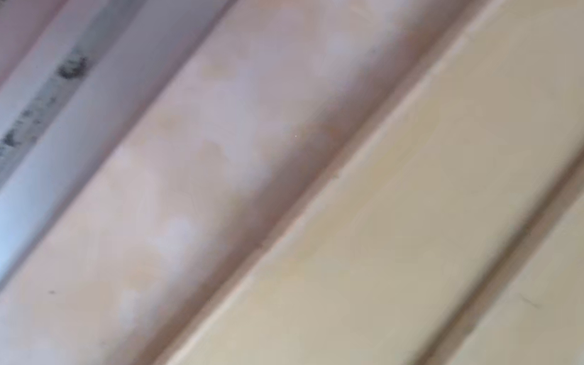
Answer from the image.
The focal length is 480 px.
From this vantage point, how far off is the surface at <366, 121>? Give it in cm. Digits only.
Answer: 16.7
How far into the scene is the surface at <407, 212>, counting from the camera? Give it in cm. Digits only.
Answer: 16.9
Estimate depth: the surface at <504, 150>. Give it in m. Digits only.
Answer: 0.179
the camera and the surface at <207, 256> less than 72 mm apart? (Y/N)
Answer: N
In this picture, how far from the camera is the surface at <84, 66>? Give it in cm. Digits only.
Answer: 15.0
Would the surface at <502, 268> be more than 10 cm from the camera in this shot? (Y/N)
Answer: Y
